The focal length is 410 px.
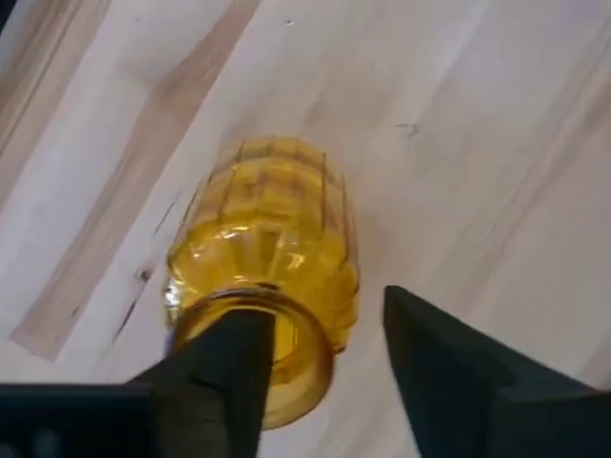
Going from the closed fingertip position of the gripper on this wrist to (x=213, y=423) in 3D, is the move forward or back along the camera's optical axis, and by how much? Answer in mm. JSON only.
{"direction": "back", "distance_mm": 59}

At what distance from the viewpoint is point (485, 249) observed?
197mm

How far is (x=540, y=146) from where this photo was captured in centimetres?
19.2

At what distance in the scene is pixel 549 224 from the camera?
0.196 meters

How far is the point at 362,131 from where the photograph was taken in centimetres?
19.1

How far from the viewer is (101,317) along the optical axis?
7.88 inches

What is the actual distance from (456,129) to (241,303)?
14.4 cm

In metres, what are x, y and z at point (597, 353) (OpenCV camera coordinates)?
(0.144, 0.061, 0.203)

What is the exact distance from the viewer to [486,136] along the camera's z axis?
0.191 meters

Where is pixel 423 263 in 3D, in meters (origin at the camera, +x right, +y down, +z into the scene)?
(0.056, 0.017, 0.198)

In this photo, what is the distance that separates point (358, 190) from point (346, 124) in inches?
1.21

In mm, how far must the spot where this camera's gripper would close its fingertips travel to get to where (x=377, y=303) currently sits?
96

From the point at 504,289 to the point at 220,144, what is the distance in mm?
152

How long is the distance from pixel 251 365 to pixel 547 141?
0.183 meters

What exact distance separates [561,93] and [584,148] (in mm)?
28

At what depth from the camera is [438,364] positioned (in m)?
0.074

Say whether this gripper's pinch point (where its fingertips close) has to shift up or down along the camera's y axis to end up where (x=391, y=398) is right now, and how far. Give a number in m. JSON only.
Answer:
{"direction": "down", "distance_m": 0.065}

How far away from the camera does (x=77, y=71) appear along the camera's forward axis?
0.613 ft

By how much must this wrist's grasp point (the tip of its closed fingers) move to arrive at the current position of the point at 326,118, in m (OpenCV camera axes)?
(0.001, -0.071, 0.081)

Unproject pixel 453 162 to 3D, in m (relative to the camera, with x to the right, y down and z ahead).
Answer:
(0.069, -0.031, 0.193)

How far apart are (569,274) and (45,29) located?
0.270 m

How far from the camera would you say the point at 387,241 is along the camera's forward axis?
0.645 feet
